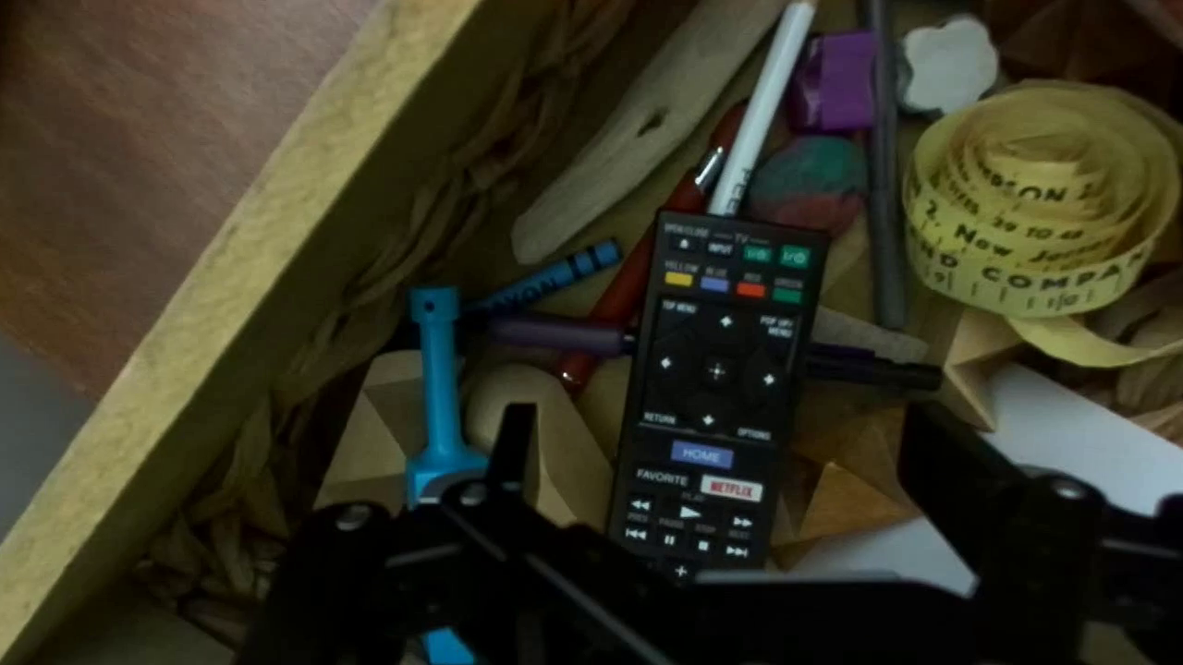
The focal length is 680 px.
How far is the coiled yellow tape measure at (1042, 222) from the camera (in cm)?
18.1
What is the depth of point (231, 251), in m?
0.10
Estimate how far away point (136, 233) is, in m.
0.22
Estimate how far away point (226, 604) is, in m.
0.18
